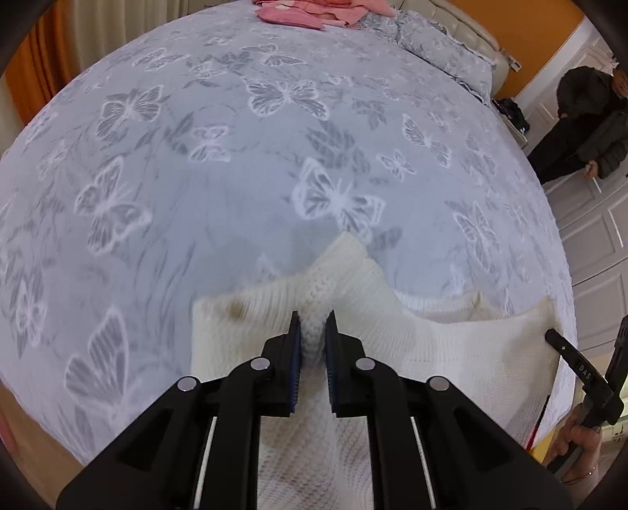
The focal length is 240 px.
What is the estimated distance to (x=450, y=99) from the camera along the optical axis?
653 millimetres

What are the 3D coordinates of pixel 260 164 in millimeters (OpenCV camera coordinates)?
(-61, -105, 261)

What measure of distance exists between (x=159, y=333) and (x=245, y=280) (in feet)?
0.30

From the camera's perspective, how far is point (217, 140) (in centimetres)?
25.6

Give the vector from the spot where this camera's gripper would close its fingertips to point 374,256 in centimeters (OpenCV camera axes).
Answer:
(6.6, -3.3, 12.8)

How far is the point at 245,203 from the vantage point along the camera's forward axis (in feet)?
0.78

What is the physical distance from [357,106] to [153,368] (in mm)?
483

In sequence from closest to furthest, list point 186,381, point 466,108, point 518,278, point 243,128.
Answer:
point 186,381
point 243,128
point 518,278
point 466,108

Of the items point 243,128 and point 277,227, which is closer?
point 277,227

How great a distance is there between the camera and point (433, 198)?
335 millimetres

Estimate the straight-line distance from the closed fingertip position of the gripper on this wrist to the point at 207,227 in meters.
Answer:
0.14

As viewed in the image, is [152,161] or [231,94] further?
[231,94]

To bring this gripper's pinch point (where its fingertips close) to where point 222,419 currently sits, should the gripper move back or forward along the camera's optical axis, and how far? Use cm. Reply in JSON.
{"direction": "back", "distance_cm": 8.3}

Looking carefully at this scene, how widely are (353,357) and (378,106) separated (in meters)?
0.48

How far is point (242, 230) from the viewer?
224 millimetres

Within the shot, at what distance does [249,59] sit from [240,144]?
0.29 m

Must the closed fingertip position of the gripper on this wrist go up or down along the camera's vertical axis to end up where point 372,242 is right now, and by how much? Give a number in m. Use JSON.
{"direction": "up", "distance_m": 0.049}

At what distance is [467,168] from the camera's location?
430 mm

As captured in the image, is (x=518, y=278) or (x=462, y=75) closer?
(x=518, y=278)

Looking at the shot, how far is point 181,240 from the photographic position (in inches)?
7.92

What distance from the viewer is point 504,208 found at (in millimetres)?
433

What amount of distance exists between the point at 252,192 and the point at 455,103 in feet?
2.91

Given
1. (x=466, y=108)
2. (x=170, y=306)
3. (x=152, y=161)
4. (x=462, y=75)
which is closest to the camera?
(x=170, y=306)

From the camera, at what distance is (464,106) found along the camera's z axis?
0.69 m

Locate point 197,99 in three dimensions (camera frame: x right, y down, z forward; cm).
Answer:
(-17.4, -23.3, 27.7)

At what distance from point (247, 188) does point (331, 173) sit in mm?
108

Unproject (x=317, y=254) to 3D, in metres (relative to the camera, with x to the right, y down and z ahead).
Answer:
(0.004, -0.001, 0.240)
